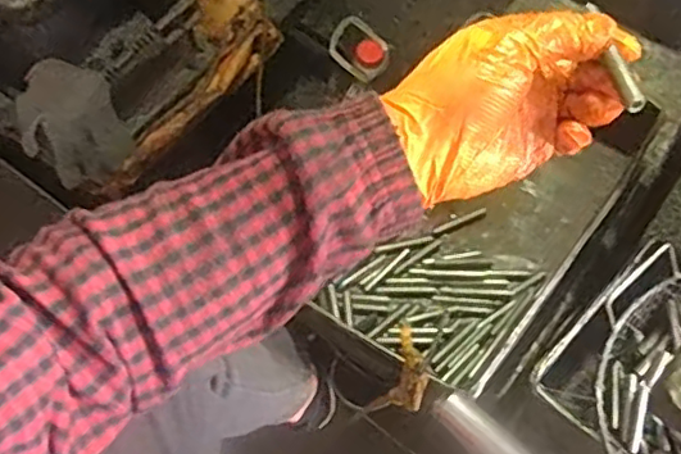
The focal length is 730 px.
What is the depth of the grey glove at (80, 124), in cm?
98.0
